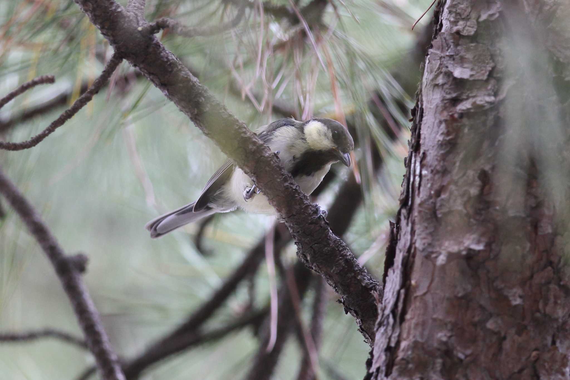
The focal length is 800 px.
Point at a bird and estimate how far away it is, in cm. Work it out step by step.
Location: (292, 154)
Edge pixels: (151, 232), (346, 130)
Span in pixels = √((346 − 151)² + (232 − 130)²) = 220 px
Physical span ≈ 12.5 cm
Distance from the camera = focal length × physical span ÷ span in pixels = 800 × 12.5 ÷ 220 = 45.5 cm
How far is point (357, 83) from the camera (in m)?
0.40
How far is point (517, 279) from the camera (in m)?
0.28
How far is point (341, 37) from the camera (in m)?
0.40
